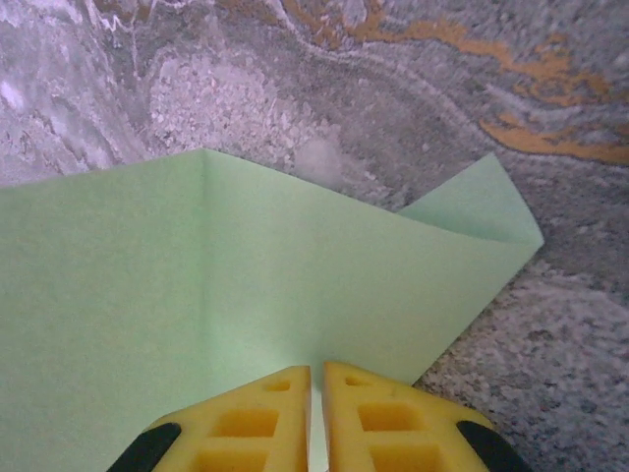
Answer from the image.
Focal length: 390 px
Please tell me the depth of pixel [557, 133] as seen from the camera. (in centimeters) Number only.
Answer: 5.1
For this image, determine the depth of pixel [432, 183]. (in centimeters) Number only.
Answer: 6.4
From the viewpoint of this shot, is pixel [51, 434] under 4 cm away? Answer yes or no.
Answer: No
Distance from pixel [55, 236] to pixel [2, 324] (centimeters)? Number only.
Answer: 1.9
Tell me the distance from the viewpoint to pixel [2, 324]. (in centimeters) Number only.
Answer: 7.5
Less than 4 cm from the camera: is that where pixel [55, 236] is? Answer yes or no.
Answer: No
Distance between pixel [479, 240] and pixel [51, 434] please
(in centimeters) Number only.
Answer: 10.2
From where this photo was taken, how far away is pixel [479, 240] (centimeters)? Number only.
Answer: 6.1
